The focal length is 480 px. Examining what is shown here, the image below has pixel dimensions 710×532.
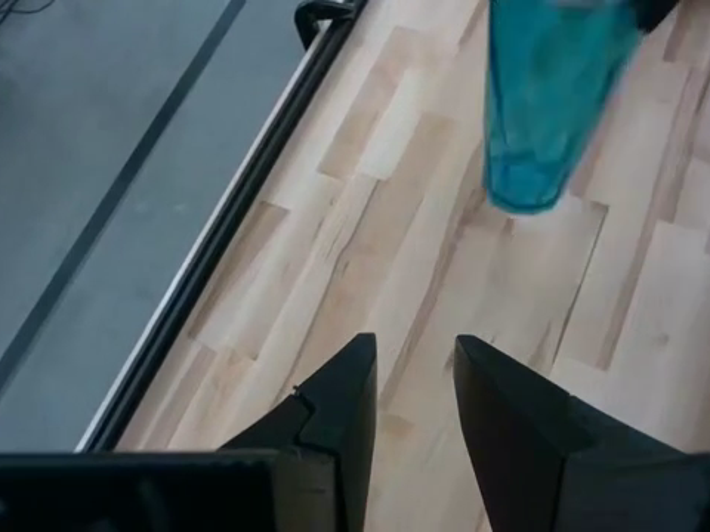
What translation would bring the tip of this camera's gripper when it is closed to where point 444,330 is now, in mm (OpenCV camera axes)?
(72, 42, 347)

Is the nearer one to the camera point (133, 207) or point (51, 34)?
point (133, 207)

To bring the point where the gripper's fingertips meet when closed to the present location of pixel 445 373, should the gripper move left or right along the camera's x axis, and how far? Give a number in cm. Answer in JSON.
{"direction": "right", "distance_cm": 7.1}

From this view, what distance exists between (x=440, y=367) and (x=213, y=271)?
0.887ft

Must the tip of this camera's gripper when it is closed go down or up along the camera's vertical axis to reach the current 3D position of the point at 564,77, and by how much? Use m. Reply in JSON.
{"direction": "up", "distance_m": 0.123}

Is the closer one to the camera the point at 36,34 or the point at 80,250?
the point at 80,250

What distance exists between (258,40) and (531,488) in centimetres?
208.2

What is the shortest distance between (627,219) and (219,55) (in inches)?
72.46

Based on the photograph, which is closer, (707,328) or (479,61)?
(707,328)

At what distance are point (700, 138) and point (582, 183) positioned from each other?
0.124 metres

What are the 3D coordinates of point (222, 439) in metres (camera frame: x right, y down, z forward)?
(-0.129, 0.170, 0.471)

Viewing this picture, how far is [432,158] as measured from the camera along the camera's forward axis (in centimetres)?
52.5

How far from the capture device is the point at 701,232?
42.9 cm

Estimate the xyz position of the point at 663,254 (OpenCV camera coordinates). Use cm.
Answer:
(28.6, -1.0, 43.1)

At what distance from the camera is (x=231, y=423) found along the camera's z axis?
0.474m

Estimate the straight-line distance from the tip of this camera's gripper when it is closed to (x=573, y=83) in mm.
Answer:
219

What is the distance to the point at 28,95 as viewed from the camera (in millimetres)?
2089

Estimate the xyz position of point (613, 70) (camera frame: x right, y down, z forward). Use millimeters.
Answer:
(141, -107, 255)

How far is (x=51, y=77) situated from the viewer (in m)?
2.095

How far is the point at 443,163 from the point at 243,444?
491 mm

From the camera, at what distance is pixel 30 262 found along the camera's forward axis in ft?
5.789

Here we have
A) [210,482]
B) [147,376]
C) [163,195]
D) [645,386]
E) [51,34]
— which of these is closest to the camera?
[210,482]

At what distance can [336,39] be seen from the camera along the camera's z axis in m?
0.608

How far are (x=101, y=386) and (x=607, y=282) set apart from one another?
1.544 meters

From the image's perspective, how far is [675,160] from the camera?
0.459 meters

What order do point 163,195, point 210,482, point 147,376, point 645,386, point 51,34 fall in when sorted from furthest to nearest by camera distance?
point 51,34
point 163,195
point 147,376
point 645,386
point 210,482

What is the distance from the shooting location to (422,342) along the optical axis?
0.457 meters
